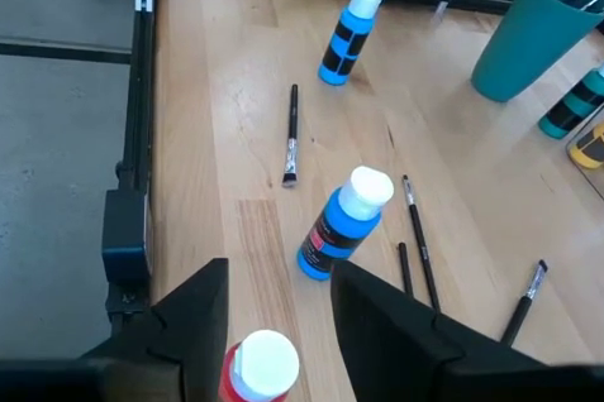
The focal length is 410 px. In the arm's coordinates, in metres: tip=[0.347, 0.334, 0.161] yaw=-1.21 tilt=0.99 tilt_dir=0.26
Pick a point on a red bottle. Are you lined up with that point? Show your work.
Red bottle: pixel (255, 376)
Spot straight below the gripper: (245, 356)
Gap right in the image ≈ 0.005 m
Gap up in the image ≈ -0.007 m
Image right, in the arm's axes = (cos(yaw), sin(yaw)) = (cos(-1.21), sin(-1.21)) = (0.353, -0.936)
Image up, in the arm's axes = (-sin(yaw), cos(yaw)) = (0.936, 0.353)
Move = gap right × image right + gap up × image up = 0.005 × (0.353, -0.936) + (-0.007) × (0.936, 0.353) = (-0.005, -0.007) m
New position = tip + move = (0.347, 0.334) + (-0.005, -0.007) = (0.342, 0.327) m
Length of the move = √((-0.005)² + (-0.007)²) = 0.009 m
Lined up (within 0.02 m)? 0.009 < 0.02, so yes
